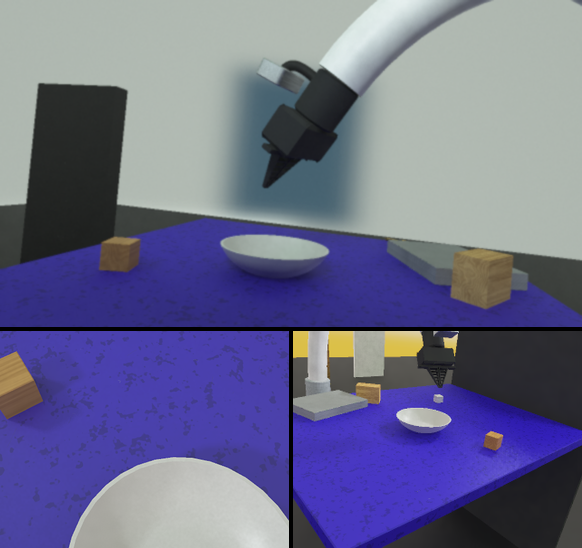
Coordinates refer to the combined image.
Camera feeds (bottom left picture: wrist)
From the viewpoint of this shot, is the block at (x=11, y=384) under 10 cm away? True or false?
False.

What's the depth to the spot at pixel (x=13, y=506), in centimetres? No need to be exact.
25 cm.

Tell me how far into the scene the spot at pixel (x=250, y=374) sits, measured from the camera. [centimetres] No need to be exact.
31 cm.

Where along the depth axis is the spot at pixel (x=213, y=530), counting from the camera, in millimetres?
249 mm.

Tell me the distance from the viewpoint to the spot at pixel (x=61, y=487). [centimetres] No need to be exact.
26 cm.

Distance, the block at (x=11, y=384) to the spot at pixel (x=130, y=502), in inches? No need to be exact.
5 in.

